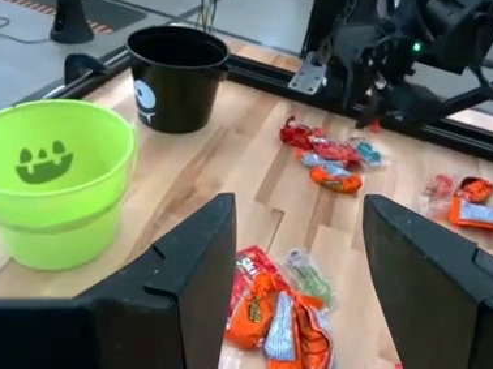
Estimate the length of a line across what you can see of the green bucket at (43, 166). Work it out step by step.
Real span ≈ 16.2 cm
Edge pixels: (18, 261), (60, 101)
Span in the image = √((60 - 18)² + (261 - 101)²) = 165 px
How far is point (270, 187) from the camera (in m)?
0.560
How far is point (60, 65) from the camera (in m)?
2.393
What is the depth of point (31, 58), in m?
2.421
